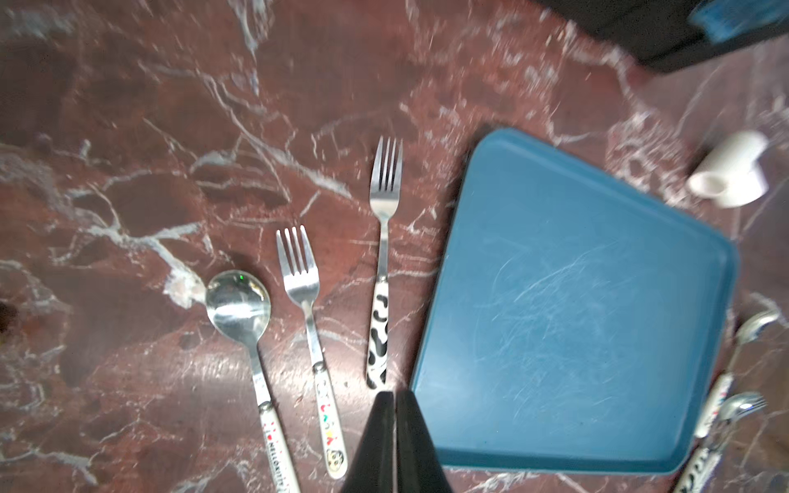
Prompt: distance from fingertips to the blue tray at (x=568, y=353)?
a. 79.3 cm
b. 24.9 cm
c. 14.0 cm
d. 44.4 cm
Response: b.

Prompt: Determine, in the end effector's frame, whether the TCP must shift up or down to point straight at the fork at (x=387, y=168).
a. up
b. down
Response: a.

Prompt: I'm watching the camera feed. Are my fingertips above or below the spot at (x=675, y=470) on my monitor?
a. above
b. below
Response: a.

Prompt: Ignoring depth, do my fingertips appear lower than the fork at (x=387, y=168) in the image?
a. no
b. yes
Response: b.

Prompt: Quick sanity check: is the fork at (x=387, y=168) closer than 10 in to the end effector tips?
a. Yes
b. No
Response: a.

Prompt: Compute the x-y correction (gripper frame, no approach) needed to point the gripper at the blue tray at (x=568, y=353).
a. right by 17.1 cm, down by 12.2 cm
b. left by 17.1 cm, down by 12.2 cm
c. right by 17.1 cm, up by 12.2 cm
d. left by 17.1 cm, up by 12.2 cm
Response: a.

